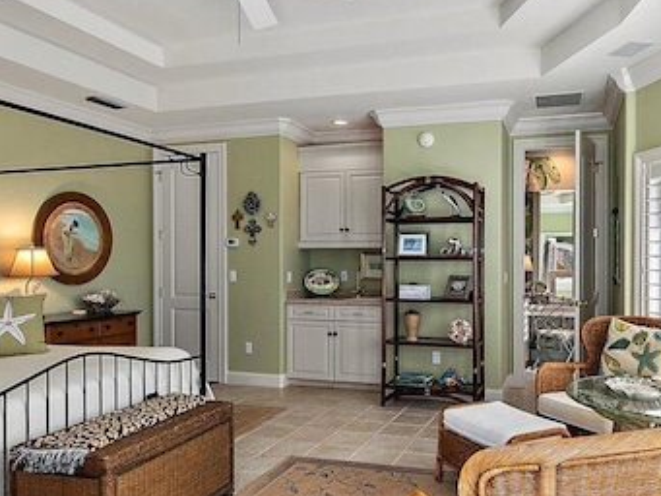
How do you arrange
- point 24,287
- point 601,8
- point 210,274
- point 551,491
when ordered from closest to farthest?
point 551,491 → point 601,8 → point 24,287 → point 210,274

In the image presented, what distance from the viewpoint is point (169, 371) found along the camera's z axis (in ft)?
12.1

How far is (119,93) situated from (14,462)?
3.58m

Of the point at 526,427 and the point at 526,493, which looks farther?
the point at 526,427

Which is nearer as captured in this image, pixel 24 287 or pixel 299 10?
pixel 299 10

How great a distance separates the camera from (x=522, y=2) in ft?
11.9

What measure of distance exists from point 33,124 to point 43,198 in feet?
2.02

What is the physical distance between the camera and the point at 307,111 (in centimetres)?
559

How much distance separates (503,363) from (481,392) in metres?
0.38

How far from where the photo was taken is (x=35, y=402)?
2823 mm

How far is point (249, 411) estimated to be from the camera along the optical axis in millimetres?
5120

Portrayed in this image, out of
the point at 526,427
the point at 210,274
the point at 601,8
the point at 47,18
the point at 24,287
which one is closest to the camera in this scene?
the point at 526,427

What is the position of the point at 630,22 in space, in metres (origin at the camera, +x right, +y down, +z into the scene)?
(1.71, -1.28, 3.22)

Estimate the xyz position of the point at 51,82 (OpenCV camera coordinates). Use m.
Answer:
(-2.14, -1.28, 4.95)

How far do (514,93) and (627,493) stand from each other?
4.08 m

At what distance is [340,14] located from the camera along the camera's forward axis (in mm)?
4267

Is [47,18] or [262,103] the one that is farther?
[262,103]

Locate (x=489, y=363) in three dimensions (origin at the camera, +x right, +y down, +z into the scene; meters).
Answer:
(1.47, 1.06, 5.26)

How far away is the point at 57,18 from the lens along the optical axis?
418 centimetres

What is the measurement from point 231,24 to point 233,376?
3.50 m

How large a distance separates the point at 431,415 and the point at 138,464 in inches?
114

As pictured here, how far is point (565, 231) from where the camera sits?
624 cm

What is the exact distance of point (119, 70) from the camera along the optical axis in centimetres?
527
